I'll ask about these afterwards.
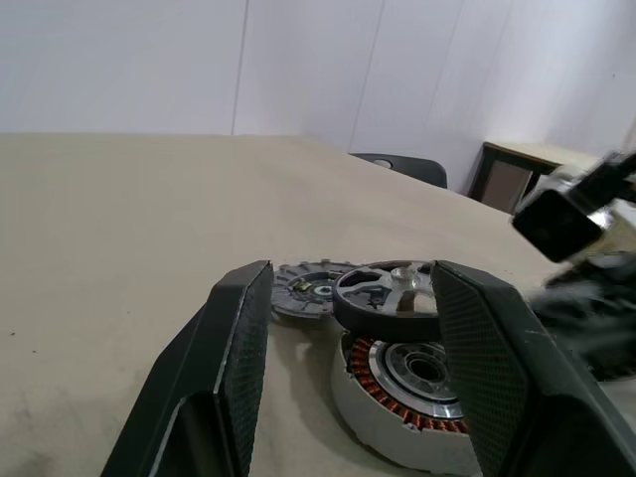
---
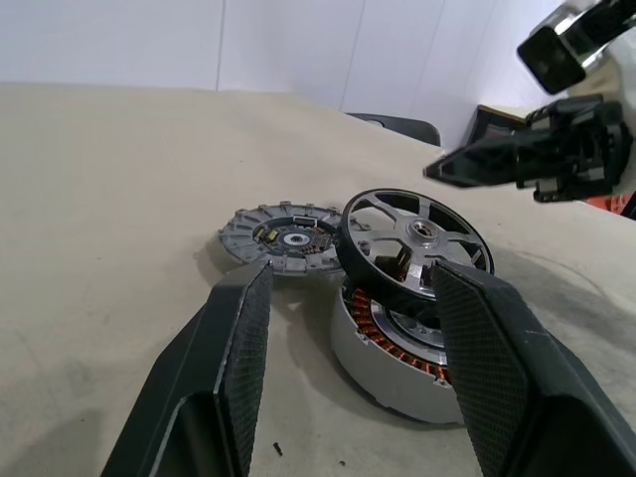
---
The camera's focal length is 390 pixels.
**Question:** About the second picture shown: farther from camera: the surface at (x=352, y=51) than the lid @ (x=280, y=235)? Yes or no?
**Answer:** yes

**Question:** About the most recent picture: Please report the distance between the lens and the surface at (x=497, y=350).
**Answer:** As far as I can tell, the surface at (x=497, y=350) is 2.7 in from the camera.

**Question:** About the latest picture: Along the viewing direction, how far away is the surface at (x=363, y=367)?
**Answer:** Along the camera's viewing axis, the surface at (x=363, y=367) is 6.7 in out.

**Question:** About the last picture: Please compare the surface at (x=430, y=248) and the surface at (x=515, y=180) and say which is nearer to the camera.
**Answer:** Looking at the surface at (x=430, y=248) and the surface at (x=515, y=180), the camera sits closer to the surface at (x=430, y=248).

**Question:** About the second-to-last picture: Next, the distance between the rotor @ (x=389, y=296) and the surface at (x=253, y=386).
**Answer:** Straight-line distance, the rotor @ (x=389, y=296) to the surface at (x=253, y=386): 5.3 in.

